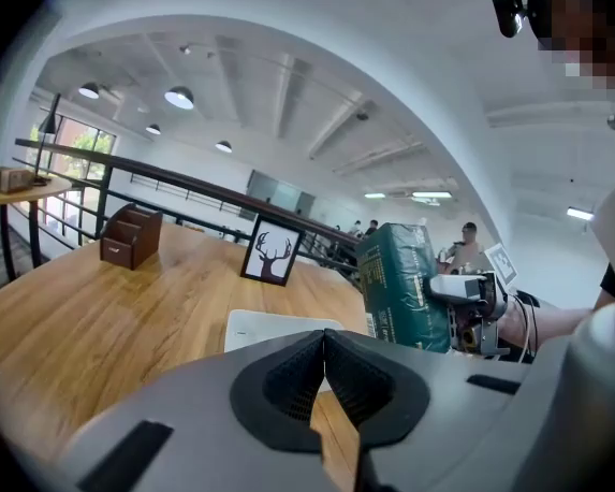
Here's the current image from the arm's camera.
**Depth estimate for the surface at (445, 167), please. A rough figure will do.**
About 133 centimetres

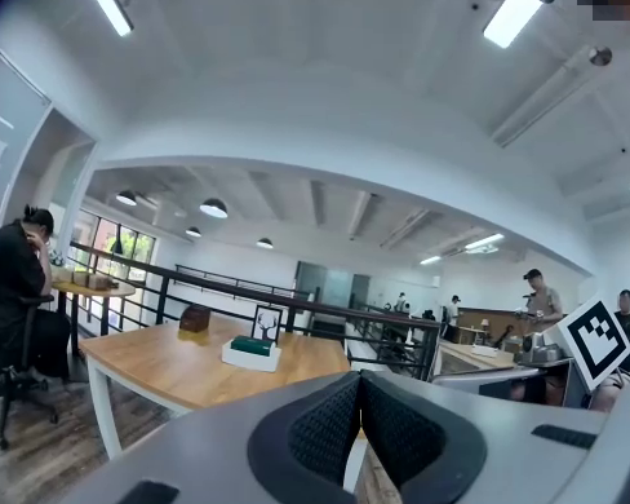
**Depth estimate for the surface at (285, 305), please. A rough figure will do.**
About 156 centimetres

